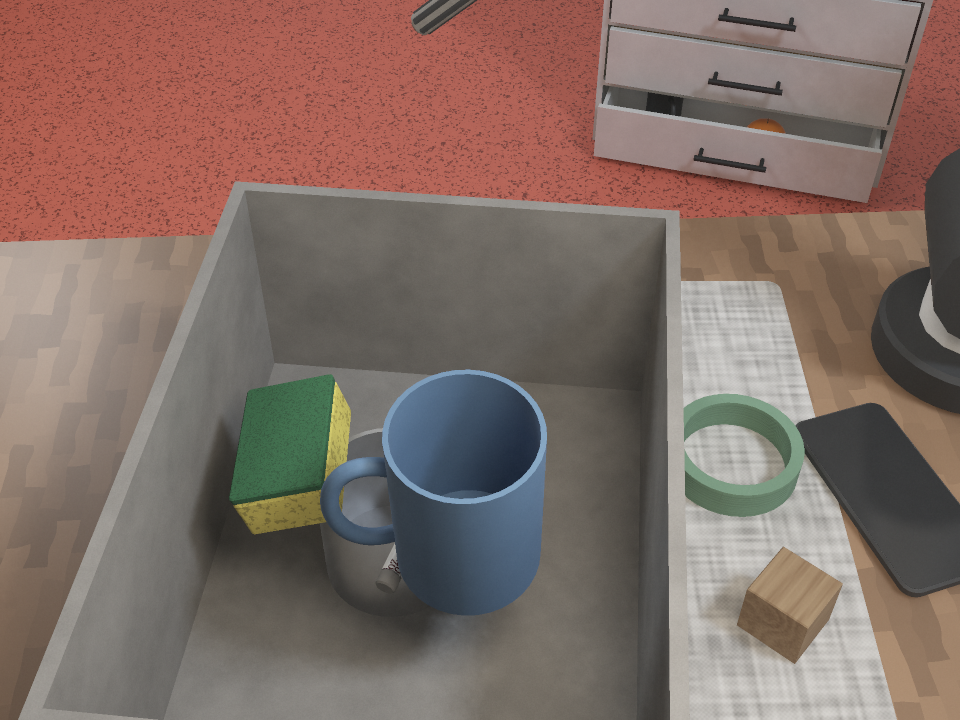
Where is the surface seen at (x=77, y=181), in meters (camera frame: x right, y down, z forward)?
(-0.772, -0.342, 2.299)

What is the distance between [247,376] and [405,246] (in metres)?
0.147

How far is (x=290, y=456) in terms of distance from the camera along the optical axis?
2.329 feet

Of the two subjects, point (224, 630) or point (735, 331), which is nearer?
point (224, 630)

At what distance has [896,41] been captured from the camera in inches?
81.35

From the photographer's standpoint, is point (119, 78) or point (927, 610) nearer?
point (927, 610)

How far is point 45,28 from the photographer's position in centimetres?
269.1

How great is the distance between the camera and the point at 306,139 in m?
2.397

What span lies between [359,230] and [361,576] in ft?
0.778

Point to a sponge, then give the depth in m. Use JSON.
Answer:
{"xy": [289, 452], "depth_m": 0.712}

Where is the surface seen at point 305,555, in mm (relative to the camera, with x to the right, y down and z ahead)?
(-117, 131, 802)

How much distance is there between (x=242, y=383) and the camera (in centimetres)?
83.9

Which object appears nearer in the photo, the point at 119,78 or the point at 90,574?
the point at 90,574

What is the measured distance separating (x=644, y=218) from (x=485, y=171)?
1562 mm

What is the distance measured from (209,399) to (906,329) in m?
0.519

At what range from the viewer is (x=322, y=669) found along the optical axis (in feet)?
2.436

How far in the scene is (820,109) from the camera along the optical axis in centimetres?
219.7

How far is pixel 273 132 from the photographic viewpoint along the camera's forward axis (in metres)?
2.414
